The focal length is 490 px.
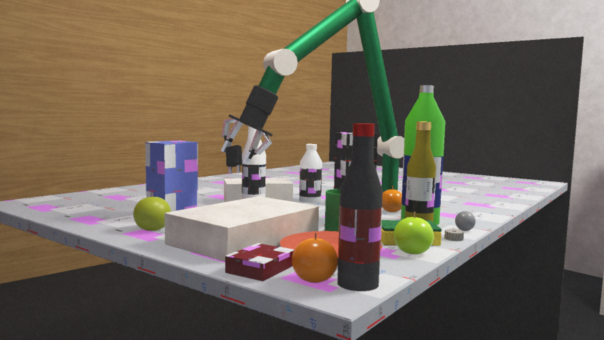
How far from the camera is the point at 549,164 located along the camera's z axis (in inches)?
74.96

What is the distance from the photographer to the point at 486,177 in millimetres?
2001

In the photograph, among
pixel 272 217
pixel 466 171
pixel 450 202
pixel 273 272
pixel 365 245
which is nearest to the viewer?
pixel 365 245

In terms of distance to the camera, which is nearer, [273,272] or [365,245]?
[365,245]

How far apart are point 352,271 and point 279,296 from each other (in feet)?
0.352

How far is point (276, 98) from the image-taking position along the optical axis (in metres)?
1.099

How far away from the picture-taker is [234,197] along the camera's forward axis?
1273mm

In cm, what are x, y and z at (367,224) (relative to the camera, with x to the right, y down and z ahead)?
(8.9, 7.5, 66.5)

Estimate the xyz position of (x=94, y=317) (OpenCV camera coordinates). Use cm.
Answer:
(-102.5, 72.8, 240.7)

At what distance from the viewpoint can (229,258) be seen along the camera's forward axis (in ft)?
2.403

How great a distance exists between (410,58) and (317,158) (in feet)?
3.577

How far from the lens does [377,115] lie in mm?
1274

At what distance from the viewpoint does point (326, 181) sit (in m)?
1.759

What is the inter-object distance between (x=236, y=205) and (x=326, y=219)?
0.184 meters

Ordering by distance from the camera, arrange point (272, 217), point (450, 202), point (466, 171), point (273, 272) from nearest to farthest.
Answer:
point (273, 272) < point (272, 217) < point (450, 202) < point (466, 171)

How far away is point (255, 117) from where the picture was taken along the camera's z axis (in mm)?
1085

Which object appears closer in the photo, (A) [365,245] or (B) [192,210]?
(A) [365,245]

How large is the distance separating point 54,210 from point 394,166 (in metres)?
0.856

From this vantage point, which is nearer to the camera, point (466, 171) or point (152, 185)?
point (152, 185)

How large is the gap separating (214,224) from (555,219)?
1589 millimetres

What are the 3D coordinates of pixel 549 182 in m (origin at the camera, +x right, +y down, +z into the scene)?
(0.954, 0.048, 1.875)

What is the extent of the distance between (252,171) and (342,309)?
2.101 feet

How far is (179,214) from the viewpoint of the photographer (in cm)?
86.9
